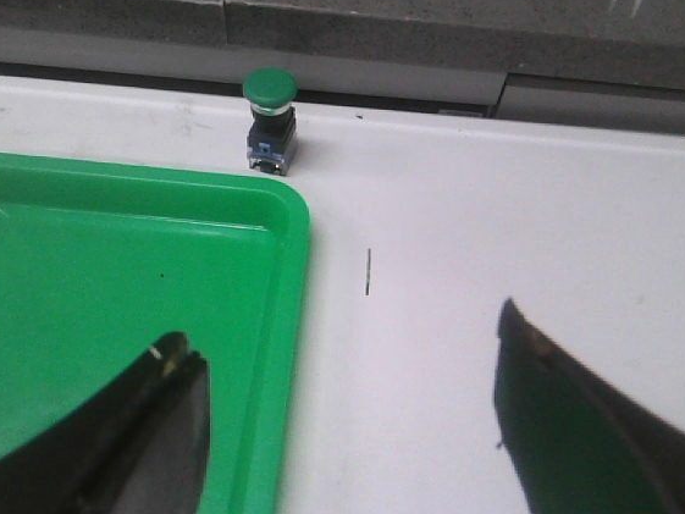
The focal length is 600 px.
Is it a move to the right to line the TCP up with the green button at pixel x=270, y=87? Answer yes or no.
no

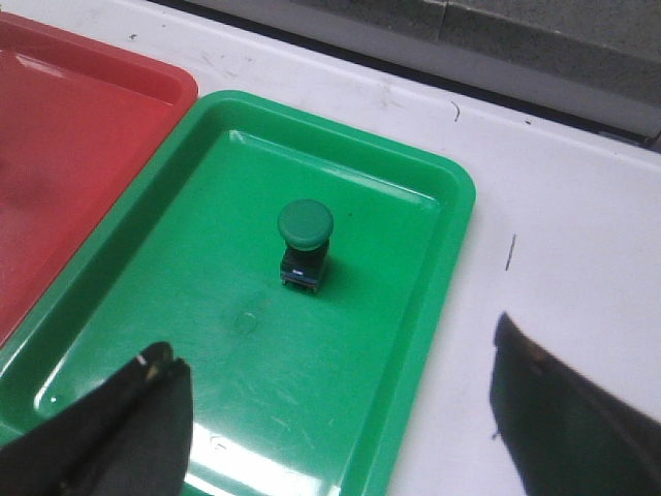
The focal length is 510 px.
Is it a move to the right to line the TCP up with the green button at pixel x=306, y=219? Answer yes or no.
no

